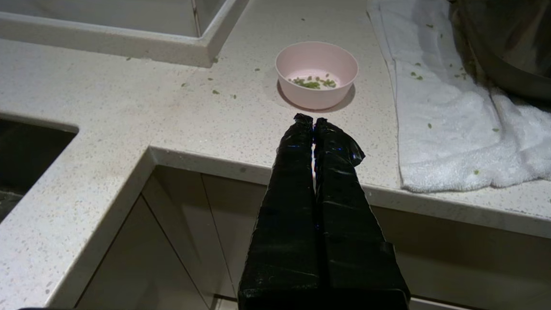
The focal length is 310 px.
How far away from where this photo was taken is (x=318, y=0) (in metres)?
0.677

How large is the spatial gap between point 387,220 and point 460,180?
0.352ft

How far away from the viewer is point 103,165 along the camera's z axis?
15.05 inches

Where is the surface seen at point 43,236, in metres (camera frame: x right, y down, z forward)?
(-0.234, 0.083, 0.321)

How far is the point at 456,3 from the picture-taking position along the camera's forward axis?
2.106 feet

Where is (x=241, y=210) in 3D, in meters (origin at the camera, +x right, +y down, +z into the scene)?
(-0.055, 0.091, 0.516)

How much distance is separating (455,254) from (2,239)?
568 mm

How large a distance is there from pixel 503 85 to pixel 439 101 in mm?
86

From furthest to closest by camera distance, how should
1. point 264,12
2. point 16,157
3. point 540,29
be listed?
point 264,12 > point 16,157 > point 540,29

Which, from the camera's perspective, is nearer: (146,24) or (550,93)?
(550,93)

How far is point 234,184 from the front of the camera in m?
0.454

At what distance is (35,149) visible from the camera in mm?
487

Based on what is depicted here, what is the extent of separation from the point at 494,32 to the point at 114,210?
0.538 meters

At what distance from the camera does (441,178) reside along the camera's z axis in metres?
0.366

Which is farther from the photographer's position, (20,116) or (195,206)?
(195,206)

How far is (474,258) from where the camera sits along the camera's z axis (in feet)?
1.524

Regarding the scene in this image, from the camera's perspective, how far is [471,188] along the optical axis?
366 millimetres

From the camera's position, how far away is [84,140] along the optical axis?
0.406m

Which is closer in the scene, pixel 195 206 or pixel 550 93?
pixel 550 93

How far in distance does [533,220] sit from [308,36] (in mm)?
437

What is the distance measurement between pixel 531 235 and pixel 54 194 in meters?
0.568

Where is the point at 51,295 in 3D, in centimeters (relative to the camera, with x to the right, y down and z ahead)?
(-20.2, 12.6, 28.6)

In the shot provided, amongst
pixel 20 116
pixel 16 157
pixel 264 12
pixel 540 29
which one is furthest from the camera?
pixel 264 12
